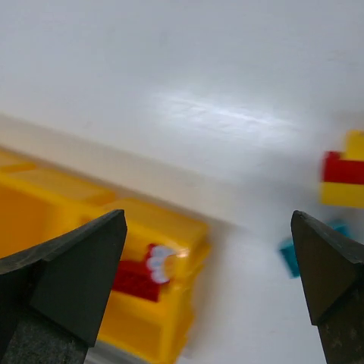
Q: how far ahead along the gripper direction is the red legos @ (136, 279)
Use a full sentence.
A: Ignoring sideways offset, the red legos @ (136, 279) is ahead of the fingertips along the tool axis by 4.5 cm.
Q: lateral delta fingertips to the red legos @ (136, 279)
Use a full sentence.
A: The left/right displacement of the red legos @ (136, 279) relative to the tool tip is 8.6 cm left.
